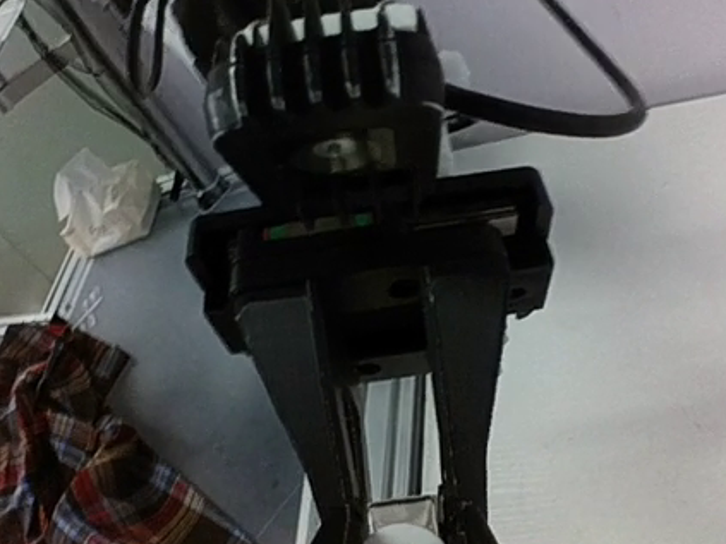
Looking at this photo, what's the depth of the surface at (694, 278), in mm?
437 mm

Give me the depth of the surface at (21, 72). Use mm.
610 mm

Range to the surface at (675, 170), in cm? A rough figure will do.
51 cm

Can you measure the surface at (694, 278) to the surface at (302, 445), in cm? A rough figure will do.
42 cm

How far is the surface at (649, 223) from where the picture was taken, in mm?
487 mm

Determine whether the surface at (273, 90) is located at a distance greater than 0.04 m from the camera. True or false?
True

